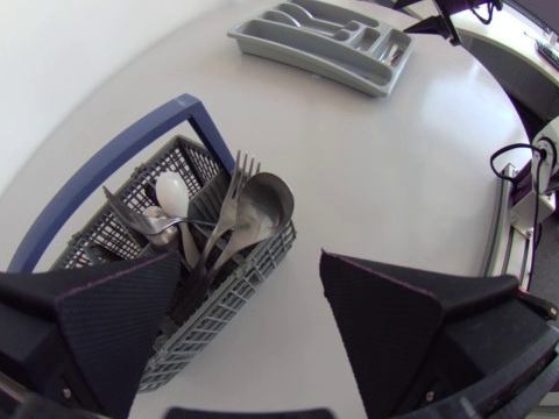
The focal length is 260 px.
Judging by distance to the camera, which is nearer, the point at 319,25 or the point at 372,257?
the point at 372,257

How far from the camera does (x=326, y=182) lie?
1.173ft

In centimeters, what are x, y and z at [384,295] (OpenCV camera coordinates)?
(2.9, 2.4, 6.6)

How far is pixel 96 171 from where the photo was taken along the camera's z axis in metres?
0.12

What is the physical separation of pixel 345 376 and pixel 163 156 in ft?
1.03

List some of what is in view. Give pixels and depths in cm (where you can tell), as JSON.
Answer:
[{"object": "blue handle", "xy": [120, 163], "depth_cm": 12.9}, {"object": "grey mesh basket", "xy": [236, 279]}]

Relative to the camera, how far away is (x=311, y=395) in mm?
242

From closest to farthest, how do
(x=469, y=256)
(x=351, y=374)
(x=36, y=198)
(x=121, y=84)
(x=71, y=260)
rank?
1. (x=71, y=260)
2. (x=351, y=374)
3. (x=469, y=256)
4. (x=36, y=198)
5. (x=121, y=84)

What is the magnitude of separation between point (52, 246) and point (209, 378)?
345mm

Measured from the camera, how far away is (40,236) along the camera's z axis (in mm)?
103

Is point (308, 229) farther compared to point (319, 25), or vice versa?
point (319, 25)

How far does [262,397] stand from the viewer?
0.24m

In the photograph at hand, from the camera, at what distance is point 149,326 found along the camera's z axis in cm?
7.4

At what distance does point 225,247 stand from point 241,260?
1.7 cm

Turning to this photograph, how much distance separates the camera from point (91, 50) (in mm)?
446

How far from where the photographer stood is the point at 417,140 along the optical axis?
0.38m

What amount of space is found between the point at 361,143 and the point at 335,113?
7.3cm

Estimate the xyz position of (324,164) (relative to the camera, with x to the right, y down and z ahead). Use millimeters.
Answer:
(65, -63, 370)
